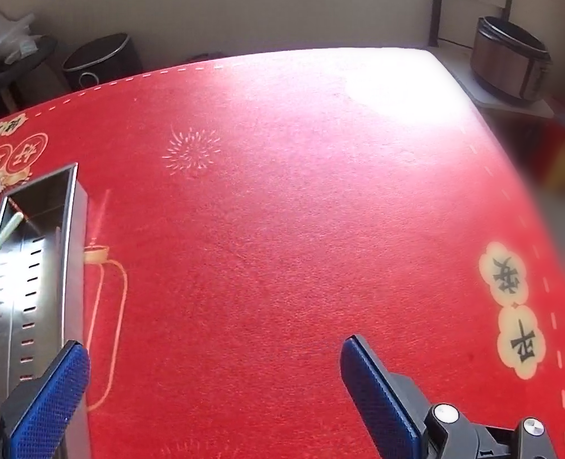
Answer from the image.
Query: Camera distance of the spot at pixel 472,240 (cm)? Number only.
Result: 25.9
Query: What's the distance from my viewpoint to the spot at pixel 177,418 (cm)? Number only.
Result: 19.0
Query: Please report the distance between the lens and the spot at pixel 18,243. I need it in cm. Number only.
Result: 27.1
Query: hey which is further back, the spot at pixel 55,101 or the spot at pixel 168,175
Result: spot at pixel 55,101
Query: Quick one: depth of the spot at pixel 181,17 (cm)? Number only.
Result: 97.1
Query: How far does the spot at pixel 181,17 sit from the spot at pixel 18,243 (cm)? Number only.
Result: 101.1
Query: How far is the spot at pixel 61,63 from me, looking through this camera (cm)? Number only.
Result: 94.9
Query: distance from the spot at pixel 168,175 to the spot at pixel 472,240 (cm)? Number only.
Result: 27.9
